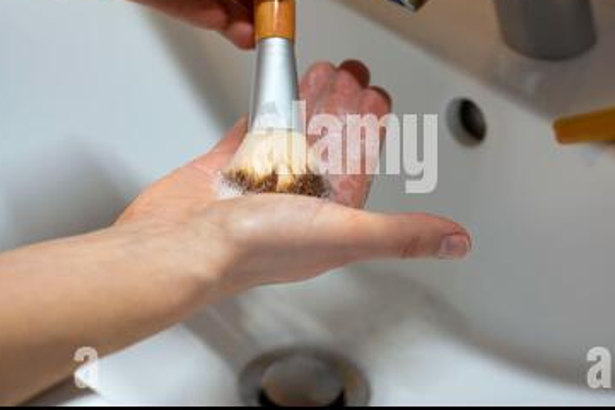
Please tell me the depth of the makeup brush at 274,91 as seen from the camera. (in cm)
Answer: 69.4 centimeters
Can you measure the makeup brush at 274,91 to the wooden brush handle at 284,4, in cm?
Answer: 4.6 centimeters
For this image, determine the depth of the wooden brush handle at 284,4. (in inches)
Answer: 28.1 inches
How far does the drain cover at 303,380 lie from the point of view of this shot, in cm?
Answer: 74.4 centimeters
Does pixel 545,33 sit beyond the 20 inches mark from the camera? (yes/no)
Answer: Yes
